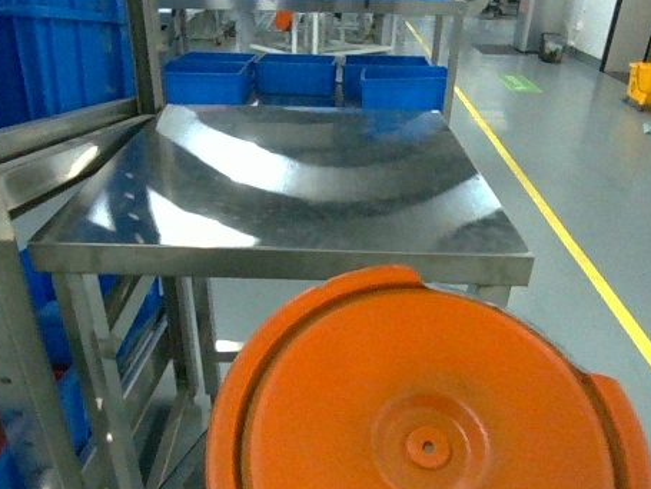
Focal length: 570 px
please estimate depth for the orange cap at (428, 452)
[cm] Just the number. -> 6.5
Is the point at (465, 175) more distant from the camera than 50 cm? -> yes
What's the z-distance of the point at (319, 189) from the camera? [cm] Just the number. -> 79.2
Has the point at (530, 378) got more than 10 cm of space between it and the camera? -> no
Estimate how far from the lens the point at (52, 0) is. [cm] Just the number. -> 86.1
